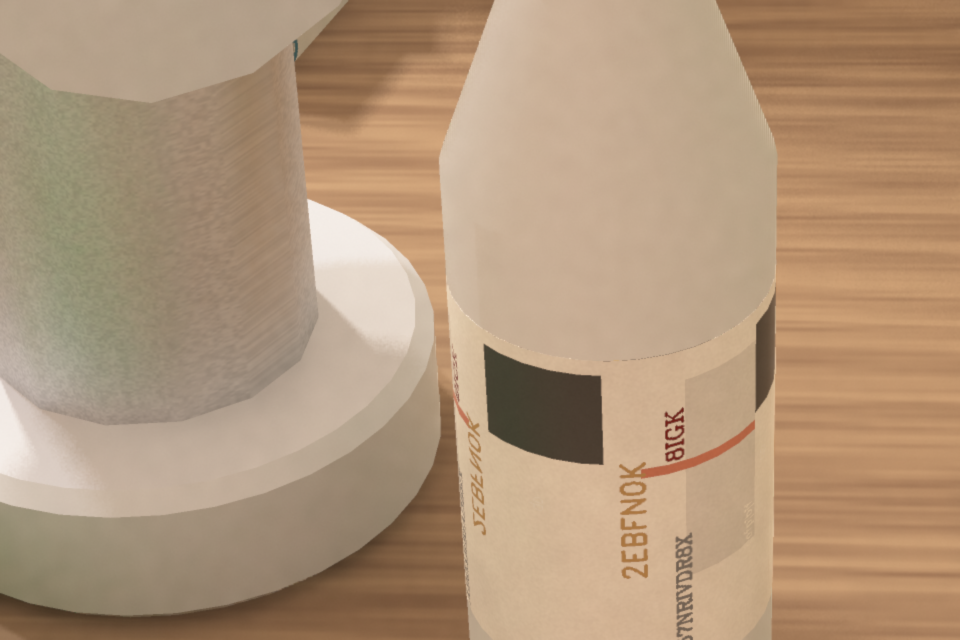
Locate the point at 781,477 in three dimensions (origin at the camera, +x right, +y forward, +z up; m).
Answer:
(0.068, 0.684, -0.035)

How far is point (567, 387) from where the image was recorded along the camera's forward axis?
53.4cm

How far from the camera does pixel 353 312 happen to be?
2.240 feet

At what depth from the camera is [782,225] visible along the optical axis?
2.511ft

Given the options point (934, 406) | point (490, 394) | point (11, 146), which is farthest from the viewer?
point (934, 406)

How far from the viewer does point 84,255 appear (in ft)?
2.058

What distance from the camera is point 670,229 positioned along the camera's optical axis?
1.694 feet

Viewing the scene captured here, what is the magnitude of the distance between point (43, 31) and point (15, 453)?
114 millimetres

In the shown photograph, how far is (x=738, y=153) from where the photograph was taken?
0.522 meters

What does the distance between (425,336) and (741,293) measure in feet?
0.513

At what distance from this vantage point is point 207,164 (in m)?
0.622

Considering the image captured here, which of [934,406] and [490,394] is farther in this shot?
[934,406]

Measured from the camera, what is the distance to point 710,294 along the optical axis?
0.527 m

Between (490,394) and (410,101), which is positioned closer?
(490,394)

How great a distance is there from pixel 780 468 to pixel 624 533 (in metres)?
0.141

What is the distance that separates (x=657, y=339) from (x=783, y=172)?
26.5cm

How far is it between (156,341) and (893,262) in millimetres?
203

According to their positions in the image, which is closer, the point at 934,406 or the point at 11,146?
the point at 11,146

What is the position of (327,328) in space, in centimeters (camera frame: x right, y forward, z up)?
(-3.4, 67.8, -0.2)

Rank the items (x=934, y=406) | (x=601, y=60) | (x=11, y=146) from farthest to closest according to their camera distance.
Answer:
(x=934, y=406)
(x=11, y=146)
(x=601, y=60)

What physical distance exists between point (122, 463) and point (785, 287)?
18.5 cm

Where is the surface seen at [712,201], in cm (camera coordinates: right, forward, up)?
(4.0, 51.9, 2.0)

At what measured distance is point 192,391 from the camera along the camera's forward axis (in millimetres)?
650
